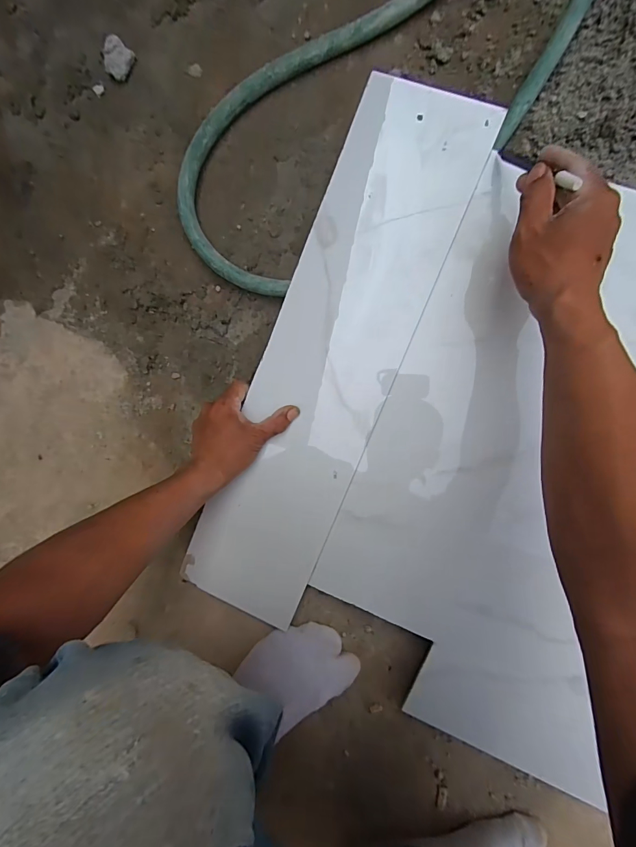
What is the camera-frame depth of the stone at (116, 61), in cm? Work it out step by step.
Opposite edges: (117, 35), (117, 81)
Actual span parallel to the image plane ≈ 5.5 cm
Span in pixels = 81 − 35 = 46 px
Focal length ≈ 390 px
Distance from the camera = focal length × actual span / span in pixels = 390 × 5.5 / 46 = 46.6 cm
